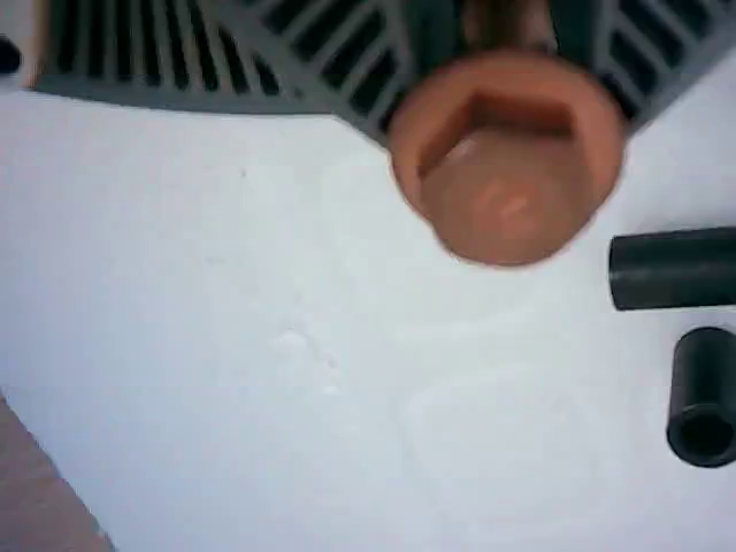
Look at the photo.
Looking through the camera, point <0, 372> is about 0.199 m away.
